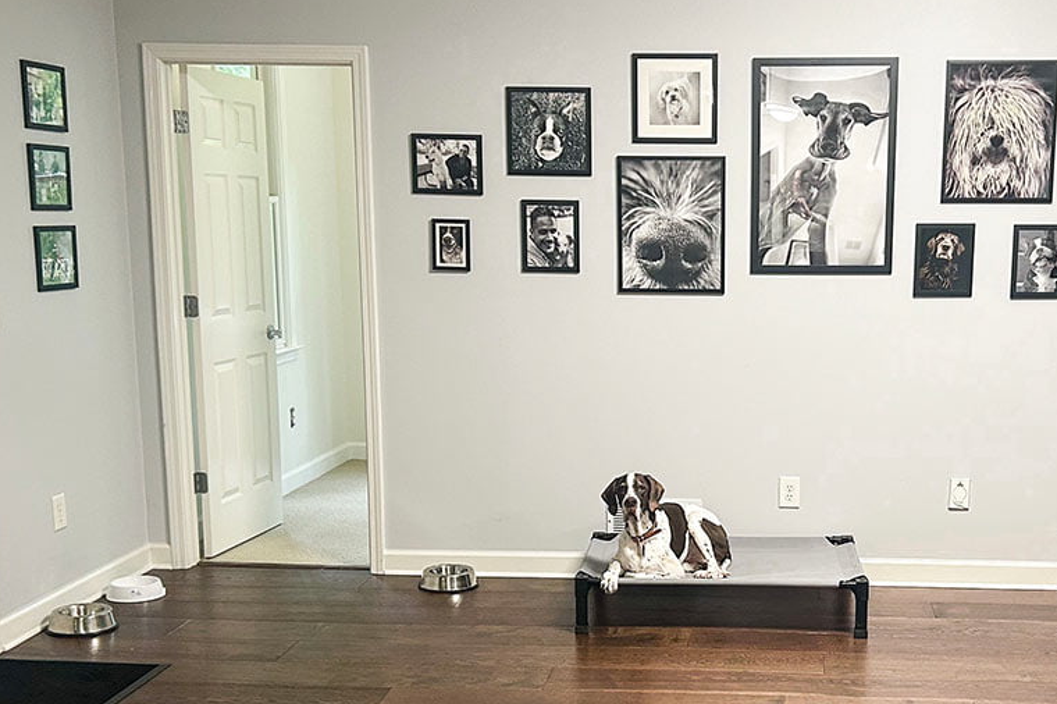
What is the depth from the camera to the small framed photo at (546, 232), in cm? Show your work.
Edges: (550, 199), (550, 273)
Physical span parallel to the image plane ≈ 29.1 cm
Span in the image = 273 - 199 = 74 px
Focal length ≈ 1490 px
Distance from the camera = focal length · physical span / span in the image = 1490 · 29.1 / 74 = 585.9 cm
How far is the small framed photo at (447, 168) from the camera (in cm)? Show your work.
Edges: (410, 164), (482, 165)
Physical span parallel to the image plane ≈ 28.0 cm
Span in the image = √((482 - 410)² + (165 - 164)²) = 72 px
Distance from the camera = focal length · physical span / span in the image = 1490 · 28.0 / 72 = 579.4 cm
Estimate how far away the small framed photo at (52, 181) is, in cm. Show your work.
Edges: (47, 144), (51, 211)
Physical span parallel to the image plane ≈ 24.4 cm
Span in the image = √((51 - 47)² + (211 - 144)²) = 67 px
Distance from the camera = focal length · physical span / span in the image = 1490 · 24.4 / 67 = 542.6 cm
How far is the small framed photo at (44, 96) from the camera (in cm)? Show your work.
Edges: (42, 62), (46, 131)
Physical span parallel to the image plane ≈ 24.4 cm
Span in the image = √((46 - 42)² + (131 - 62)²) = 69 px
Distance from the camera = focal length · physical span / span in the image = 1490 · 24.4 / 69 = 526.9 cm
